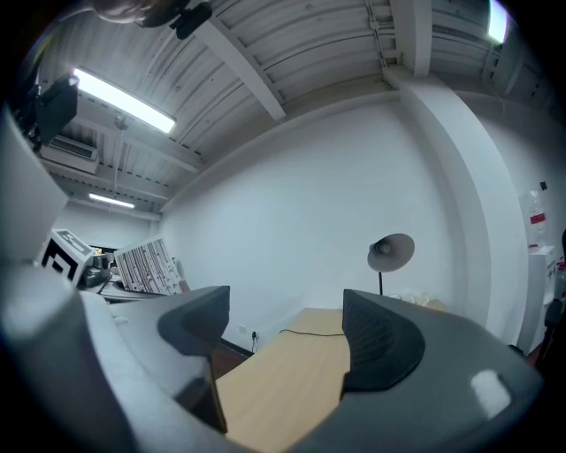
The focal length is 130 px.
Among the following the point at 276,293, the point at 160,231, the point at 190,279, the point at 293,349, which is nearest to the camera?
the point at 293,349

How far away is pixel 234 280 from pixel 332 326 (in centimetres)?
110.6

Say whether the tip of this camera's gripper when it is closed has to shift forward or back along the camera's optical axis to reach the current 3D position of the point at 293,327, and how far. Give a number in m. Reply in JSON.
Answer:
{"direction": "forward", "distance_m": 0.566}

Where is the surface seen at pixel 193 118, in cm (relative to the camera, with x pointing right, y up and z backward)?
(-124.1, 145.5, -130.9)

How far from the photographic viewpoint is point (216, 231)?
64.70 inches

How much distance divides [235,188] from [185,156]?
1.266m

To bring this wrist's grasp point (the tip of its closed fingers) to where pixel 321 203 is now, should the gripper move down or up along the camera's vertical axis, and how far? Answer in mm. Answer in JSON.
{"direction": "up", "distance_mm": 232}

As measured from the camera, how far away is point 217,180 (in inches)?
71.60

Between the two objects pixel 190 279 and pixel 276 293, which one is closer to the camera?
pixel 276 293

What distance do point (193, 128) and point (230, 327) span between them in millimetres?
2744

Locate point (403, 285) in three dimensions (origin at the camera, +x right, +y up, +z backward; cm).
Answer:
(79.8, -40.3, -67.7)

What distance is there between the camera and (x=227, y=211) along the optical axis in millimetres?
1582

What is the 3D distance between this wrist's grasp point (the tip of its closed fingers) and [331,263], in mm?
935

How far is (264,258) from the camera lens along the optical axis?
1220mm

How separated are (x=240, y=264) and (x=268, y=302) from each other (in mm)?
488

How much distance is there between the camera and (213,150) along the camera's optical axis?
1.943m

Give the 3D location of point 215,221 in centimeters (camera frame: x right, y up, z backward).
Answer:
(-93.5, 5.0, -168.4)

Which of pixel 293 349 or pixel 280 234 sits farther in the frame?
pixel 280 234

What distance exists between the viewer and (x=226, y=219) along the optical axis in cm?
156.6

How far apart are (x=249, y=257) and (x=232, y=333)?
102.8 cm

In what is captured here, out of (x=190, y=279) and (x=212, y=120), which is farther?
(x=190, y=279)

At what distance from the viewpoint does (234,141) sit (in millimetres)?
1658

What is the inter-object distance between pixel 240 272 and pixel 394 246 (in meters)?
1.374

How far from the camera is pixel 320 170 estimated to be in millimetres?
1089

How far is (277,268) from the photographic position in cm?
114.5

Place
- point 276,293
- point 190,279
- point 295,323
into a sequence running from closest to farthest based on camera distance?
point 295,323
point 276,293
point 190,279

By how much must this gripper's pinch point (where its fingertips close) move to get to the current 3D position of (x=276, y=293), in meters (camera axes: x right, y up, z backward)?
(-0.068, -0.551, -1.006)
